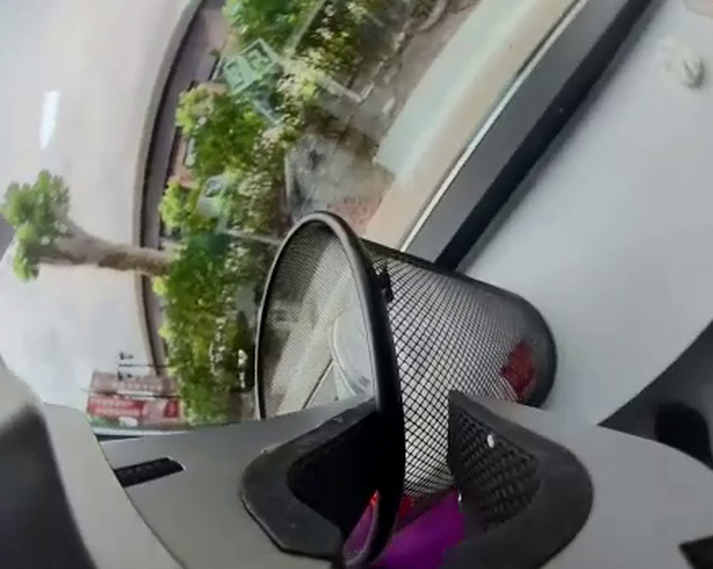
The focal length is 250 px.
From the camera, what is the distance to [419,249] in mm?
365

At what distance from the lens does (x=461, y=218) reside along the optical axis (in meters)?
0.302

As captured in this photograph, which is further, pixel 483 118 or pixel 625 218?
pixel 483 118

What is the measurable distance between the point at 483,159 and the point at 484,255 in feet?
0.440

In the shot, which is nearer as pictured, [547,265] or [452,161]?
[547,265]

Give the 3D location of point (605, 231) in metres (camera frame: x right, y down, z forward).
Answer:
(0.261, -0.057, 0.176)

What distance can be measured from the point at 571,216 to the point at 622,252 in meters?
0.073

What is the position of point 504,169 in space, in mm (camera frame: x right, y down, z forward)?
(179, -146, 253)

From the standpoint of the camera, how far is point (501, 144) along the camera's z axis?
25.3 cm

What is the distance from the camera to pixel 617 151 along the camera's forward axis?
159mm

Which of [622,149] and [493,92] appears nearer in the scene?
[622,149]

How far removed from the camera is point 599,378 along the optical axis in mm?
167

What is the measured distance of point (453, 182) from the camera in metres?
0.318

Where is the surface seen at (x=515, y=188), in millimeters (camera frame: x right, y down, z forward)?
(210, -132, 274)

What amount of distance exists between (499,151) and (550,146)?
0.074 meters

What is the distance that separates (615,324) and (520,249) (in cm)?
14.5

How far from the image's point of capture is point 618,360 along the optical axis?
15.3 centimetres

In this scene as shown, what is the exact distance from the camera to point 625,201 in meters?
0.156

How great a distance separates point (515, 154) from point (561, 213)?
94 mm

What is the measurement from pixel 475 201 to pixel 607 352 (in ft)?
0.782

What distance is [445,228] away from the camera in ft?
1.067
